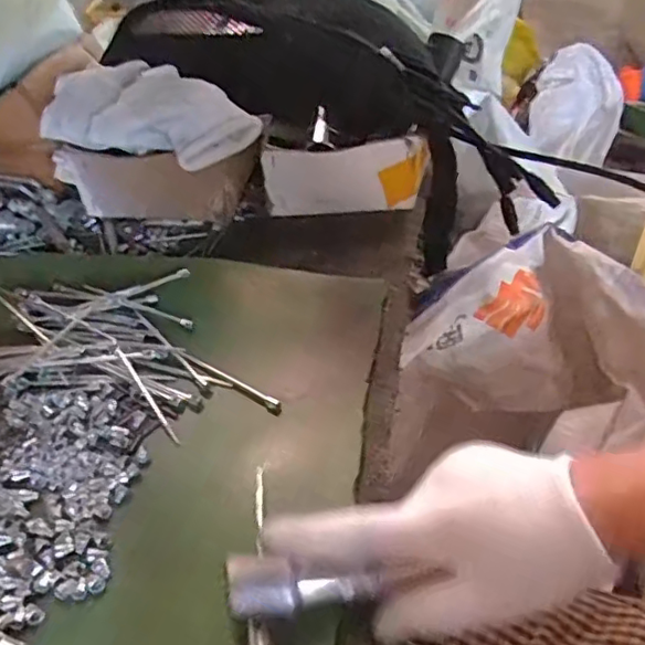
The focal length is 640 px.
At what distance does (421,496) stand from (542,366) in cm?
40.3

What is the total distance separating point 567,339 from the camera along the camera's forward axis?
0.72m

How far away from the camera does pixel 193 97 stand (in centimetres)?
48.1

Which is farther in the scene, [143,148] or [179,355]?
[143,148]

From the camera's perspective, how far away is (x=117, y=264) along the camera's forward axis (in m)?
0.50

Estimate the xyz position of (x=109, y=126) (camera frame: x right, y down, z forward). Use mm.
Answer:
(-159, -147, 480)

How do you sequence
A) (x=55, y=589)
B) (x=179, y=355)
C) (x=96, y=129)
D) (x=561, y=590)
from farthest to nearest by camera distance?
(x=96, y=129)
(x=179, y=355)
(x=55, y=589)
(x=561, y=590)

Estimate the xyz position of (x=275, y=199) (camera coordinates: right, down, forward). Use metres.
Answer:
(-0.038, -0.100, 0.523)

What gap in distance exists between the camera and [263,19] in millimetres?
495

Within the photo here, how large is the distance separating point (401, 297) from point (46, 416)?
250 mm

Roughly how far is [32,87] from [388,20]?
0.29 metres

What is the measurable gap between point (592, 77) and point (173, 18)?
790mm

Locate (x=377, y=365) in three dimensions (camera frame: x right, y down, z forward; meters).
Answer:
(0.035, 0.027, 0.415)

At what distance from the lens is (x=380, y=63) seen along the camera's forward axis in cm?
47.8

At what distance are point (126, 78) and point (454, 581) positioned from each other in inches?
17.37

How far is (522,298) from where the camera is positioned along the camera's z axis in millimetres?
615

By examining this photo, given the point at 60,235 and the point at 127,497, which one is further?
the point at 60,235

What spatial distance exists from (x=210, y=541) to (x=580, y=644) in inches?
12.19

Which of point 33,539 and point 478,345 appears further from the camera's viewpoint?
point 478,345

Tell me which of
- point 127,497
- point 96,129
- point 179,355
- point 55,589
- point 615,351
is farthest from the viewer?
point 615,351

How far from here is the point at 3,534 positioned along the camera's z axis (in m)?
0.34

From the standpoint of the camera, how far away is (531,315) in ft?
2.04

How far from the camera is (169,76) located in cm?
49.3
